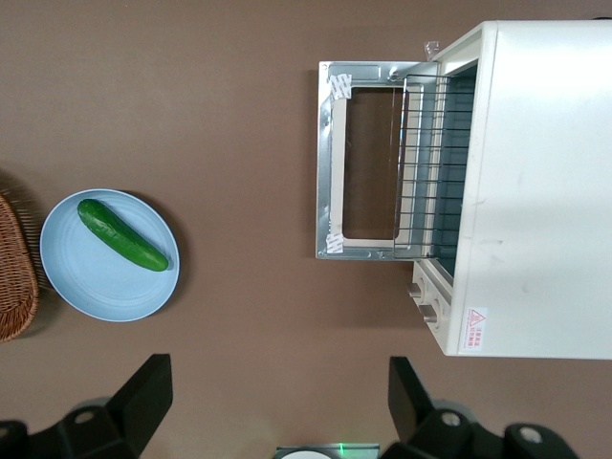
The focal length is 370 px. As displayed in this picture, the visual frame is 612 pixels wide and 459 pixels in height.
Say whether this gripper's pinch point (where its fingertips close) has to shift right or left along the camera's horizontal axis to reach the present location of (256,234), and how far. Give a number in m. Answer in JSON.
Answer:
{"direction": "left", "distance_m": 0.078}

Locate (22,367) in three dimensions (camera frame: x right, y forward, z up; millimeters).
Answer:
(-529, 671, -253)

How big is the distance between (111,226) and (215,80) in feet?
0.896

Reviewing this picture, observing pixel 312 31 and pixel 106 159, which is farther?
pixel 106 159

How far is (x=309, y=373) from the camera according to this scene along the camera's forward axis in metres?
0.671

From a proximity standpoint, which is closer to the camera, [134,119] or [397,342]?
[134,119]

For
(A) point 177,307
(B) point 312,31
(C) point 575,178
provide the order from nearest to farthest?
(C) point 575,178 → (B) point 312,31 → (A) point 177,307

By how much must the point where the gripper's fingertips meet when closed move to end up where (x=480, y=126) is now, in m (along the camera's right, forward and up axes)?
(0.178, 0.207, 0.156)

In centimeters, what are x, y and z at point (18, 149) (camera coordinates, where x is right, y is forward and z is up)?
(-45.8, 57.3, 12.6)

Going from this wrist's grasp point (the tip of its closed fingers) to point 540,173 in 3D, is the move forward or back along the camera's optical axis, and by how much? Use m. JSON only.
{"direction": "forward", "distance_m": 0.216}

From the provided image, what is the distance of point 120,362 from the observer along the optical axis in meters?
0.667

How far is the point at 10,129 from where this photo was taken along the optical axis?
566 mm

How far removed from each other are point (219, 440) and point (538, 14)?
893 mm

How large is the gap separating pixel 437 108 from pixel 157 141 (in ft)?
1.375

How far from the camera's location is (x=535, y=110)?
355 millimetres

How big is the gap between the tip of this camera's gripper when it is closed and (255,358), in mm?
546

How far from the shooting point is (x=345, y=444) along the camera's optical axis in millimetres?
710

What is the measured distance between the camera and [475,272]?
39.9 centimetres

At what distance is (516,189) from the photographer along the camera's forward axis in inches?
14.79

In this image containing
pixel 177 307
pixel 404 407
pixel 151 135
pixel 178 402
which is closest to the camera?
pixel 404 407

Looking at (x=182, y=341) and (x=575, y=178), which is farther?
(x=182, y=341)

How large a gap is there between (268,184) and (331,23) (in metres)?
0.252

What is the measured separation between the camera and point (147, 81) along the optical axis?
0.547 metres

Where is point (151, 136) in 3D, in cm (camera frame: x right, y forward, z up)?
(-24.5, 56.7, 14.5)

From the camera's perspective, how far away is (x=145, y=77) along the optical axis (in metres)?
0.546

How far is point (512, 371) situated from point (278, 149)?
1.879 feet

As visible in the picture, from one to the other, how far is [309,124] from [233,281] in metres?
0.287
